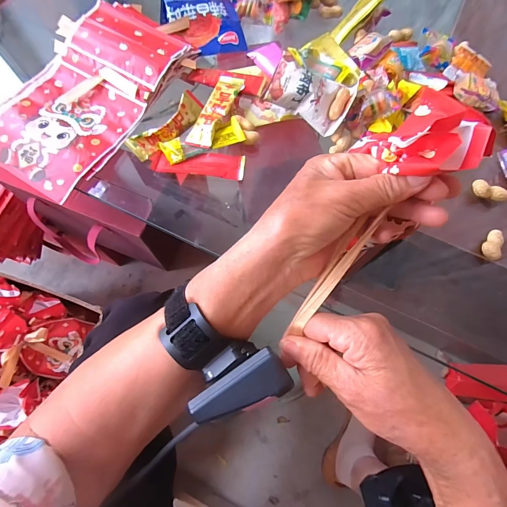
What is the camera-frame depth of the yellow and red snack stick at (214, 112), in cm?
38.5
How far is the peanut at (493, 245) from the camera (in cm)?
33.6
